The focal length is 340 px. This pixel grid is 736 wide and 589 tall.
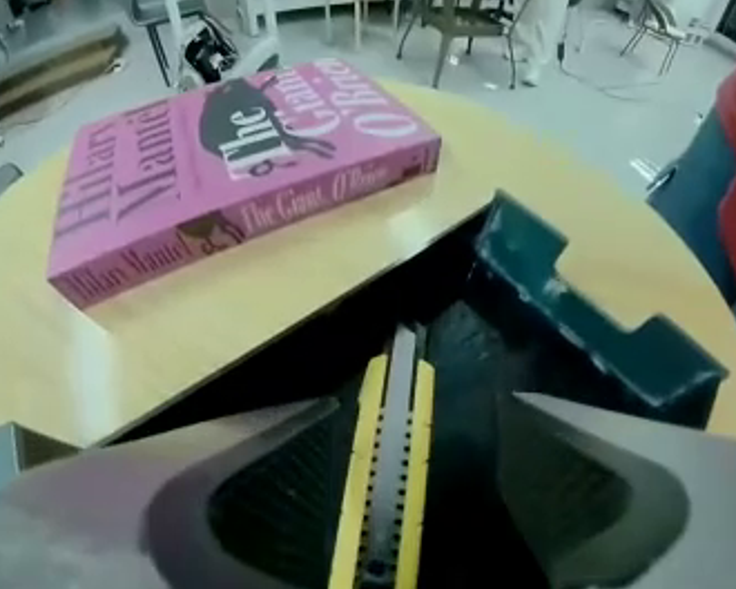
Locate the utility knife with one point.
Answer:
[382, 520]

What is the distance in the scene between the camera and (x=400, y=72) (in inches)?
67.11

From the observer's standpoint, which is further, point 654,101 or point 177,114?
point 654,101

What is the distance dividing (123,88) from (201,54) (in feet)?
2.19

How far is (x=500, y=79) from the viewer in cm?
167.0

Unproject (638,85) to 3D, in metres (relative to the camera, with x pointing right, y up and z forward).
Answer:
(2.032, 1.501, 1.727)

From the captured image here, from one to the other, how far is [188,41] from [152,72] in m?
0.58

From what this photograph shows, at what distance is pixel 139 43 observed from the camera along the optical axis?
210.9cm

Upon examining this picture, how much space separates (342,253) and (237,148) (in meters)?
0.10

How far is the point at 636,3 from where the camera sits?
230.6 cm

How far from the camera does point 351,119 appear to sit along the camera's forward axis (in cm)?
21.8

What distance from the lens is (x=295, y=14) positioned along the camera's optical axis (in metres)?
2.29

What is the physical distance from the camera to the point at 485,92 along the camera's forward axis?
1588 mm

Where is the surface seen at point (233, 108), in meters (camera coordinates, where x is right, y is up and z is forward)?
(-0.110, 0.142, 0.232)

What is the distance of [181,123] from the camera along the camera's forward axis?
22.5 centimetres

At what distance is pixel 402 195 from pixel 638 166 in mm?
1783

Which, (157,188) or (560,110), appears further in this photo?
(560,110)

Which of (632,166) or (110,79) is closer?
(632,166)
